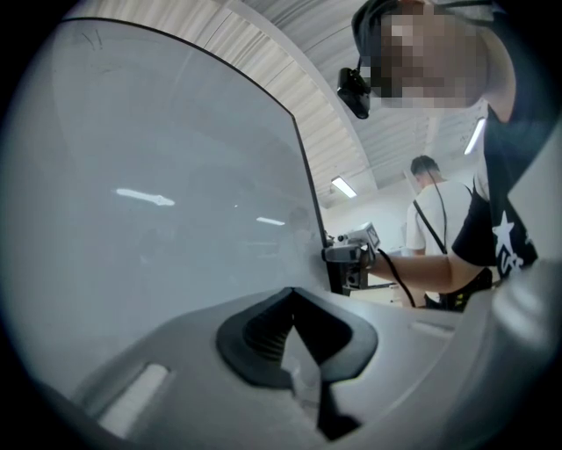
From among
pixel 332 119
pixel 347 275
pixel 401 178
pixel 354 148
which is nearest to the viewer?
pixel 347 275

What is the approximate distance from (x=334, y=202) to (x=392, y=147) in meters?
2.105

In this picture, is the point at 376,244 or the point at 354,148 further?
the point at 354,148

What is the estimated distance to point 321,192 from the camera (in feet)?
10.526

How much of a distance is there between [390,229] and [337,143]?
232.5cm

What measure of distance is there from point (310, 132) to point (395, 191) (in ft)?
8.858

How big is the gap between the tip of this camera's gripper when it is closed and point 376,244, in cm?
26.1

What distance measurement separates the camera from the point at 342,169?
233.2cm

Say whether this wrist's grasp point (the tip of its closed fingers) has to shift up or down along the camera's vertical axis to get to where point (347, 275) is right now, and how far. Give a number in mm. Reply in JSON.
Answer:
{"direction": "down", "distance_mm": 61}

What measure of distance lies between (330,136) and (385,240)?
8.417 ft

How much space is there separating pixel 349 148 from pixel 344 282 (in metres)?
2.241

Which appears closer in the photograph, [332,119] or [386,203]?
[332,119]

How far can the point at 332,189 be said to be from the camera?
2549mm

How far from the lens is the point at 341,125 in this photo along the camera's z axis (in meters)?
1.414

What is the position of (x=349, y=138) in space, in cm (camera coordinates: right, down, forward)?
(96.3, -123.7, 162.1)

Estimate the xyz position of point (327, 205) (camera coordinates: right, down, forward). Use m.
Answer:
(1.323, -0.532, 3.745)

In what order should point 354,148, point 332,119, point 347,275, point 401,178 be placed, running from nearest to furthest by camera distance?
point 347,275 < point 332,119 < point 354,148 < point 401,178

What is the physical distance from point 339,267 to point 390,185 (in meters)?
3.724

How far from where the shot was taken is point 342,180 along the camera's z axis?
82.43 inches

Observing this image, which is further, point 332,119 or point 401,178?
point 401,178

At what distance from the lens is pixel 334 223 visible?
3537 millimetres

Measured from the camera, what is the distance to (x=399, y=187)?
260.1cm

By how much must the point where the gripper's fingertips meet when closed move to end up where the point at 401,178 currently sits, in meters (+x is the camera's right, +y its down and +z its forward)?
(2.944, -1.160, 2.442)

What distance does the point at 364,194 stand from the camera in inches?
124.02

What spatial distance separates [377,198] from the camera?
293.0 centimetres

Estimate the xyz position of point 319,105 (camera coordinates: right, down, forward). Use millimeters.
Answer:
(408, -1315, 1171)
